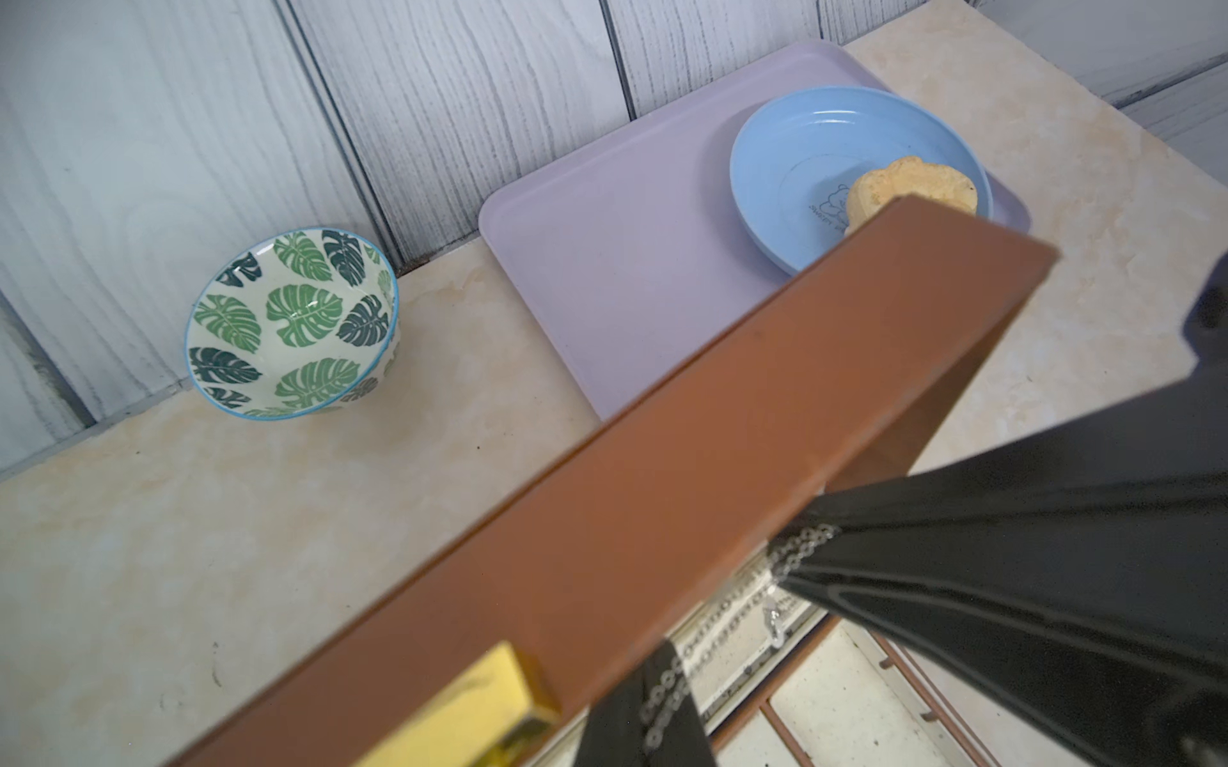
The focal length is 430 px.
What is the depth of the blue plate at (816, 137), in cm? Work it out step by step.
True size ~ 18.6 cm
Edge pixels: (735, 200), (957, 135)
Size in the image = sqrt((957 - 735)**2 + (200 - 135)**2) = 231 px
Depth = focal length * true size / size in the image = 430 * 18.6 / 231 = 34.6 cm
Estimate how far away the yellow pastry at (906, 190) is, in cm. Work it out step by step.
True size ~ 8.9 cm
Edge pixels: (847, 200), (970, 180)
Size in the image = sqrt((970 - 847)**2 + (200 - 180)**2) = 125 px
Depth = focal length * true size / size in the image = 430 * 8.9 / 125 = 30.6 cm
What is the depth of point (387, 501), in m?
0.27
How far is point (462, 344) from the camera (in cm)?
30.9
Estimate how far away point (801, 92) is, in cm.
37.0
